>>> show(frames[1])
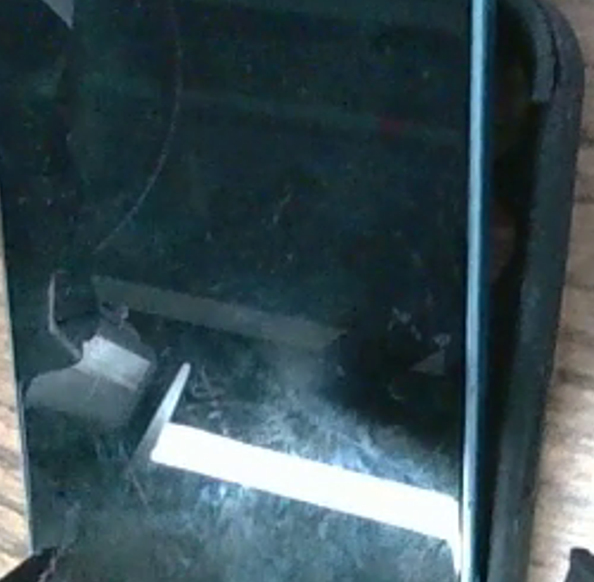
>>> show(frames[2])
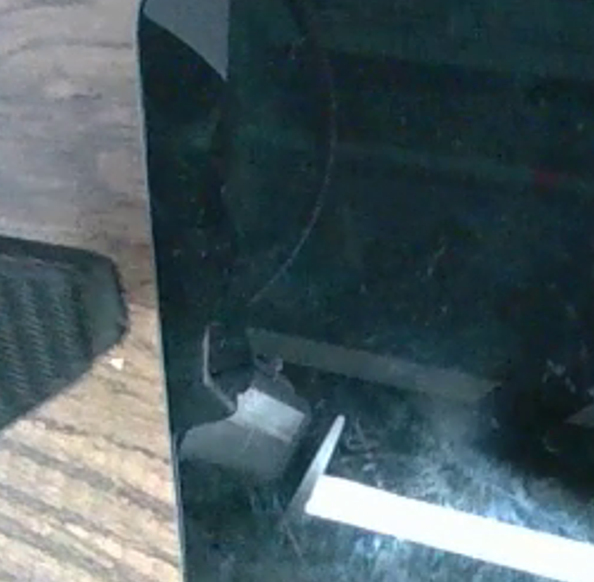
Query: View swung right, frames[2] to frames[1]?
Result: Yes
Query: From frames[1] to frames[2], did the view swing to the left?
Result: Yes
